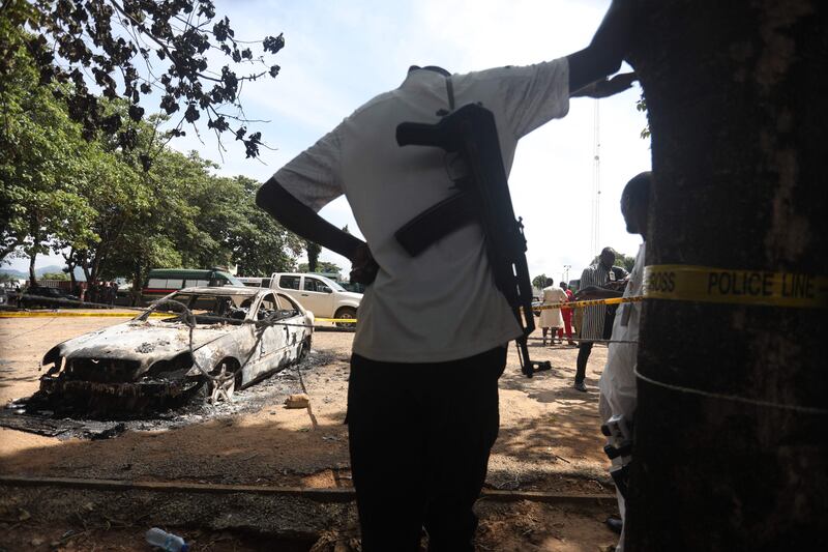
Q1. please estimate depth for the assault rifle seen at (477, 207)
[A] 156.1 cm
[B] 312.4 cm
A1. [A]

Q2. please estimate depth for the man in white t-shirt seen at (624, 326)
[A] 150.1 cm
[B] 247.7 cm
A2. [B]

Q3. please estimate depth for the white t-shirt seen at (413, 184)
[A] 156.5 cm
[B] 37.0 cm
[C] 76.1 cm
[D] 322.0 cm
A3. [A]

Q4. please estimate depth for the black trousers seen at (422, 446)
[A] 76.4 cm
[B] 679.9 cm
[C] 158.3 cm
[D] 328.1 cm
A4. [C]

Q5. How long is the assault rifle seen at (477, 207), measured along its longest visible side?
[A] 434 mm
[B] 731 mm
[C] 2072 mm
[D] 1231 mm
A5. [B]

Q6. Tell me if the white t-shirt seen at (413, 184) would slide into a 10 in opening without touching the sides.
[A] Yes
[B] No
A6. [B]

